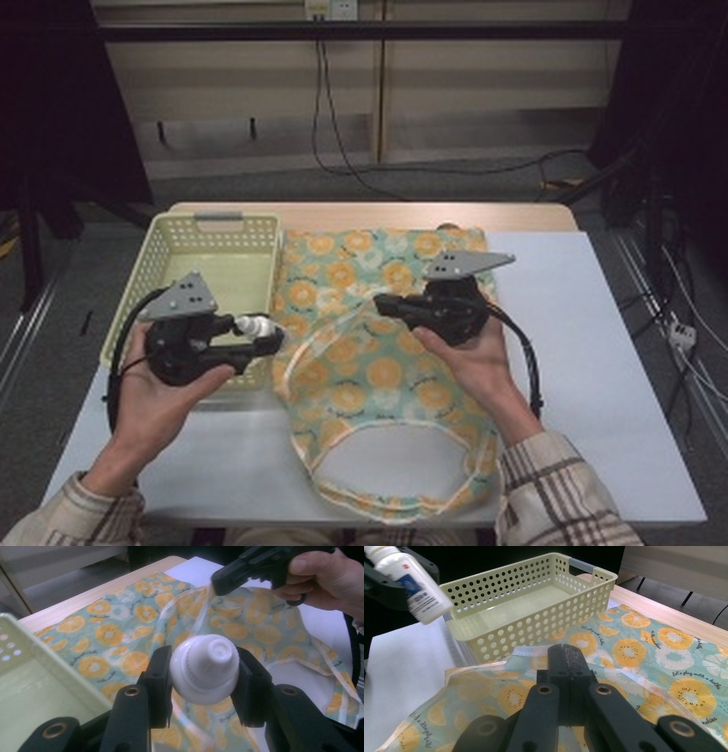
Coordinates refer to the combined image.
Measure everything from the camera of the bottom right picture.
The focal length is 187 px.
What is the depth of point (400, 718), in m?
0.257
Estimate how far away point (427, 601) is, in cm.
14.7
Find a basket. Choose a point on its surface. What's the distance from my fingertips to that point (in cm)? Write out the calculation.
Where the fingertips would meet: pixel (560, 659), depth ≈ 11.2 cm
Basket: pixel (536, 627), depth ≈ 29.4 cm
Forward = object depth - fingertip depth = 29.4 - 11.2 = 18.2 cm
Right of the fingertips ≈ -2.4 cm
Down from the fingertips ≈ -4.0 cm
Distance = sqrt(forward^2 + right^2 + down^2) = sqrt(18.2^2 + (-2.4)^2 + (-4.0)^2) = 18.8 cm
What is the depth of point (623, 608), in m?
0.357
